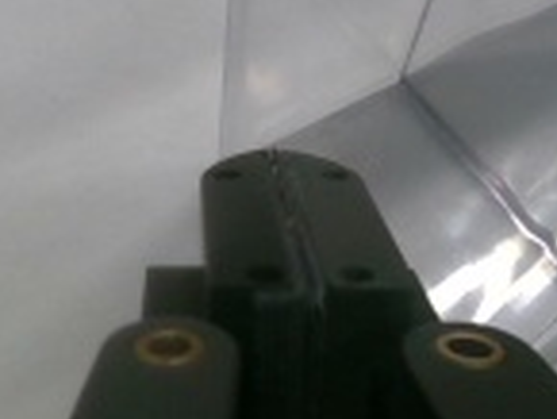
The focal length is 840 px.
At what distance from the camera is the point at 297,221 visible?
0.340 feet

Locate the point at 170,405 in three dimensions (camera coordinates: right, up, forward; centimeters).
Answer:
(-0.9, -1.7, 7.1)

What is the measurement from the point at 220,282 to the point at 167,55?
7.5 cm

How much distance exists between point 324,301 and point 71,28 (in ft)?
0.30

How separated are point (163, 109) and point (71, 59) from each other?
0.02 m

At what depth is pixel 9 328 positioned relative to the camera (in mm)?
122

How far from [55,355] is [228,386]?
0.181 ft

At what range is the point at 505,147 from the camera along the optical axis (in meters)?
0.16

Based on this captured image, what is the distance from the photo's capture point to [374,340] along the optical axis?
8.8cm

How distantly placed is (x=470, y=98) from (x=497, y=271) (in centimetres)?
4.1

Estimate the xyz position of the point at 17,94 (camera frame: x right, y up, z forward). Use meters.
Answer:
(-0.046, 0.020, 0.145)

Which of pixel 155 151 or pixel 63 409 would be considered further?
pixel 155 151

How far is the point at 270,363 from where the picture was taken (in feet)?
0.28

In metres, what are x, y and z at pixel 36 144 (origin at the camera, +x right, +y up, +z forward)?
(-0.041, 0.011, 0.140)

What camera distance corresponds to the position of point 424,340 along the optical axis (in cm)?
8.3

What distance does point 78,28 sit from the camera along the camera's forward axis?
0.507 ft

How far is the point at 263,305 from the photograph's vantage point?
86 millimetres

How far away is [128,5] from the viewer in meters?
0.16
